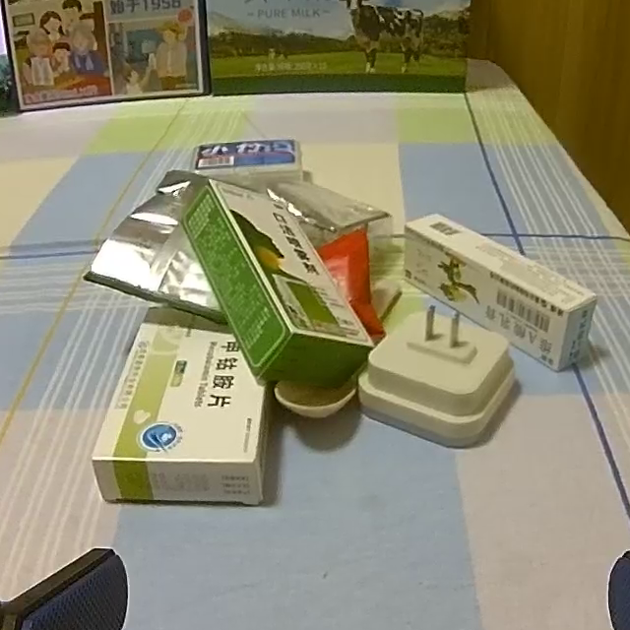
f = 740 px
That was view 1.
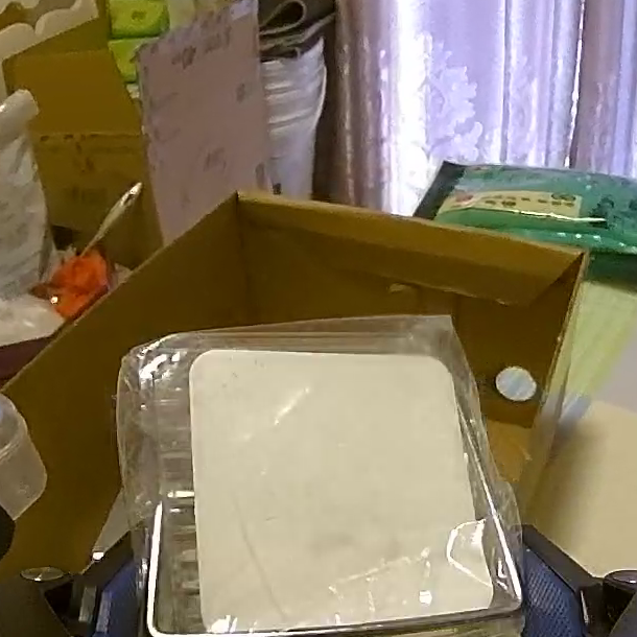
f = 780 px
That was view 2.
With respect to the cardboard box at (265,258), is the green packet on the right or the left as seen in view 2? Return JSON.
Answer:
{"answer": "right"}
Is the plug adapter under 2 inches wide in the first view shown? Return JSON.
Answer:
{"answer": false}
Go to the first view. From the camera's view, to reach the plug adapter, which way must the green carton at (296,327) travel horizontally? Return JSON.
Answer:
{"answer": "right"}
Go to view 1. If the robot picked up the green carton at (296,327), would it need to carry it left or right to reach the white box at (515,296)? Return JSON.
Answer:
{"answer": "right"}
